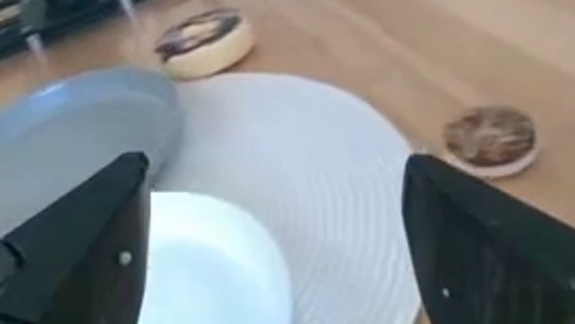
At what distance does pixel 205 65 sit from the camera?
0.54m

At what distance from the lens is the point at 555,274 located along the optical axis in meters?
0.07

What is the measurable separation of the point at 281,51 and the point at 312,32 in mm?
31

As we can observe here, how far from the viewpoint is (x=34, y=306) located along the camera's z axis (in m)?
0.06

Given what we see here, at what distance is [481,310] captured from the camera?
0.09 meters

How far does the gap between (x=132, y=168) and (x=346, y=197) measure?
0.28 meters

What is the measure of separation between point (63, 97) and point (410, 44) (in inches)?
10.74

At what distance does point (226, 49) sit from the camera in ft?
1.76

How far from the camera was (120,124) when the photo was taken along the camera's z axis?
49.4cm

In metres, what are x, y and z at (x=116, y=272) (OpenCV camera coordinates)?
(-0.021, 0.013, 0.083)

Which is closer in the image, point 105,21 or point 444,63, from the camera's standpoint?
point 444,63

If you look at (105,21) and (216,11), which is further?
(105,21)

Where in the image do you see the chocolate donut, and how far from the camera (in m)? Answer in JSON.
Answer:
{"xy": [201, 38], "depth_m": 0.548}

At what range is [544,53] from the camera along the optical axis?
1.430ft

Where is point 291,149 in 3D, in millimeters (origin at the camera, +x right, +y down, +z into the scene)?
(1, -9, 422)

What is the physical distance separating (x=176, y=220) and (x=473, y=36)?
0.24 m

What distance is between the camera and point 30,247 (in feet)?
0.23

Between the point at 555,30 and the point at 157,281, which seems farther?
the point at 555,30
